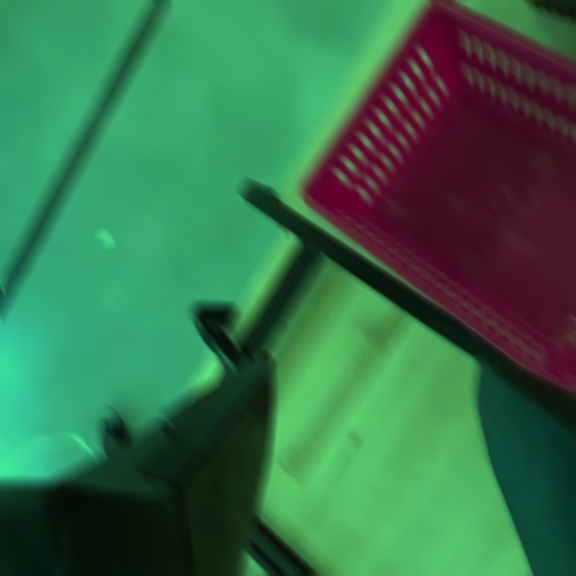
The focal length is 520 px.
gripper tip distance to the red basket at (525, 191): 8 inches
